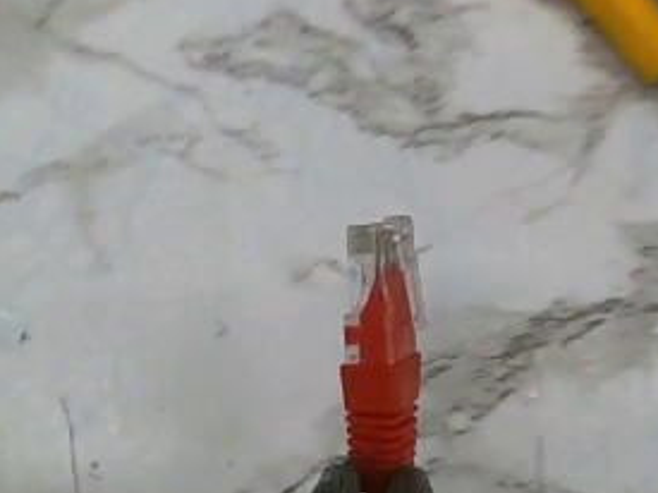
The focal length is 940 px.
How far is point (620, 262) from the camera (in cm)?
24.1
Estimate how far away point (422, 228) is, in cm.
23.1
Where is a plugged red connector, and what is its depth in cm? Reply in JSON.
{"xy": [379, 372], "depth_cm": 14.3}
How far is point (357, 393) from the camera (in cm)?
14.4
